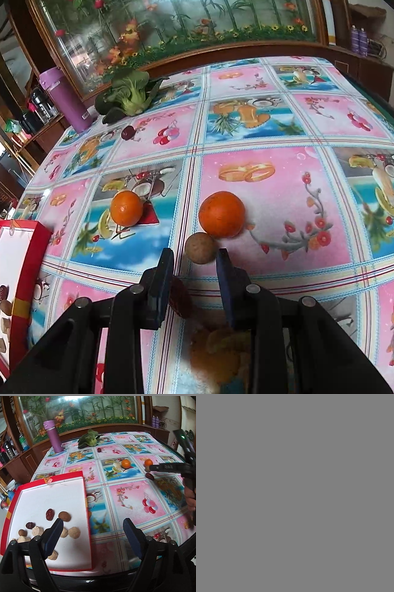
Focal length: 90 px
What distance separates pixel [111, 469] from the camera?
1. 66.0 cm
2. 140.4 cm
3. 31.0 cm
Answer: 3
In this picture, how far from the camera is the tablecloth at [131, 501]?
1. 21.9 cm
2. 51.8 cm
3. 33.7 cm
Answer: 1
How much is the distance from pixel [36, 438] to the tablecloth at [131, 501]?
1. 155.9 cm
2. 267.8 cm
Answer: 1
